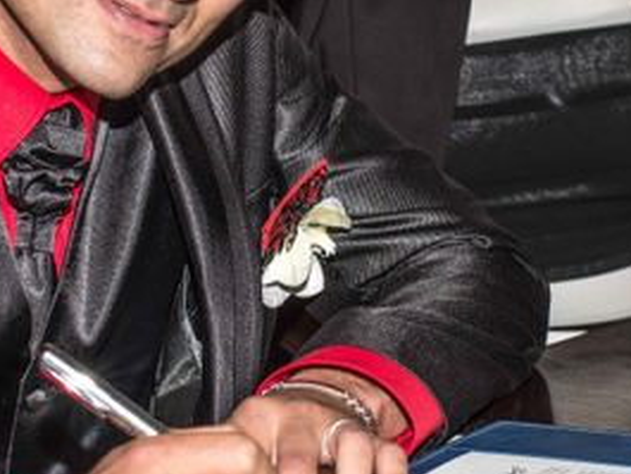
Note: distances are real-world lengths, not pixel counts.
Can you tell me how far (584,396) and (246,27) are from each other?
0.46 metres

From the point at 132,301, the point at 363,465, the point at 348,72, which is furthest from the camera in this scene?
the point at 348,72

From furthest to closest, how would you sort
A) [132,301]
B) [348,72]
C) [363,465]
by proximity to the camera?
[348,72], [132,301], [363,465]

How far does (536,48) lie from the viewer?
277 centimetres

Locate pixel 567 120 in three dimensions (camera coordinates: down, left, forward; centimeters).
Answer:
(-14, -31, 278)

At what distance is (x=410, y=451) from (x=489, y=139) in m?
1.07

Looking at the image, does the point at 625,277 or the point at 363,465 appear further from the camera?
the point at 625,277

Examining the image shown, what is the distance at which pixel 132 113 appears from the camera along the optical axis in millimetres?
1898

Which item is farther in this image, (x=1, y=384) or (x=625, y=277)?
(x=625, y=277)

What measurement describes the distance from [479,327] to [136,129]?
1.09 ft

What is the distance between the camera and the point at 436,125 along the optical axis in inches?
107

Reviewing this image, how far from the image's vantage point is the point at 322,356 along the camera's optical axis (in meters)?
1.83

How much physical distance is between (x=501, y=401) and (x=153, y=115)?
1.23 ft

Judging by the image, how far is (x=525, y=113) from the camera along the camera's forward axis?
2779 millimetres

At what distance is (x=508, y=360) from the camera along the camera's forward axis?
190 centimetres

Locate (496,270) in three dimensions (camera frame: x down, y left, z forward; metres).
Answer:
(0.03, -0.16, 2.02)

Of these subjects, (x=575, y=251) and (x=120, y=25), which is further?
(x=575, y=251)

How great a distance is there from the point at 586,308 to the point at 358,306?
2.77ft

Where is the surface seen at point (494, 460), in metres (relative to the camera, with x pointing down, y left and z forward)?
(0.17, -0.13, 1.70)

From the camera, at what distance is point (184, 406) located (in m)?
1.96

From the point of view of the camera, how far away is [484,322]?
1.92 m

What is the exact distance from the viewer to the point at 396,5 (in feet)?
9.00

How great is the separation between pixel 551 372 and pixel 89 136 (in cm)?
44
